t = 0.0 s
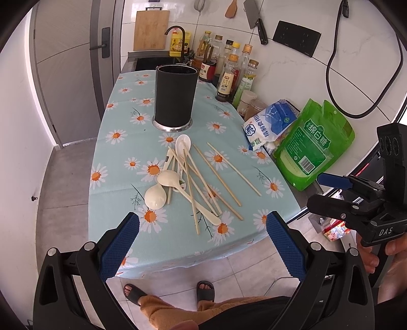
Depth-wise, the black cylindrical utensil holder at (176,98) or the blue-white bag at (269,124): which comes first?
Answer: The black cylindrical utensil holder
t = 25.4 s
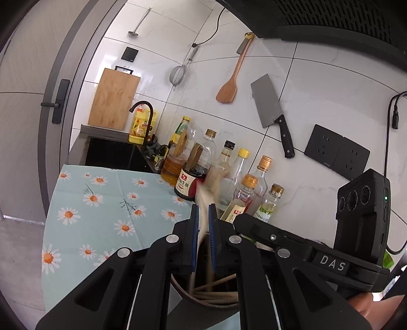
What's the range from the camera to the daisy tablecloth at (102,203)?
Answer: Approx. 347 mm
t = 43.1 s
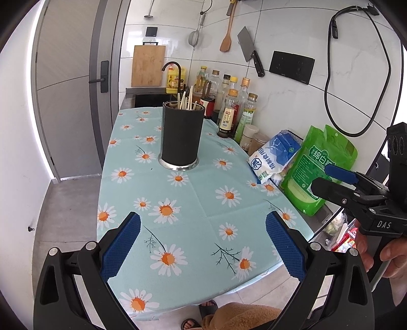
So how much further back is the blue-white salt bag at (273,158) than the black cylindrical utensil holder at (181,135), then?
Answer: Approx. 76 mm
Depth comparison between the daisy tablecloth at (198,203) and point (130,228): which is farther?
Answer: The daisy tablecloth at (198,203)
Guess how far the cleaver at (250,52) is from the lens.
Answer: Approx. 490 mm
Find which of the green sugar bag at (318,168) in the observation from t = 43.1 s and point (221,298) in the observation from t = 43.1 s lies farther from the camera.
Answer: Point (221,298) in the observation from t = 43.1 s
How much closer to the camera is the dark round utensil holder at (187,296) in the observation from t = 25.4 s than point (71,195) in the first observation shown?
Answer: 926 mm
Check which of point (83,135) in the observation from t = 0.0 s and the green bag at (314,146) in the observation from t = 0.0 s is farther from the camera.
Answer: Point (83,135) in the observation from t = 0.0 s
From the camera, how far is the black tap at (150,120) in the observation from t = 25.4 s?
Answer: Approx. 845 mm
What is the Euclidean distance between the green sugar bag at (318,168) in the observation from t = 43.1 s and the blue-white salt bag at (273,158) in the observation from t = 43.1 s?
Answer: Approx. 145 mm
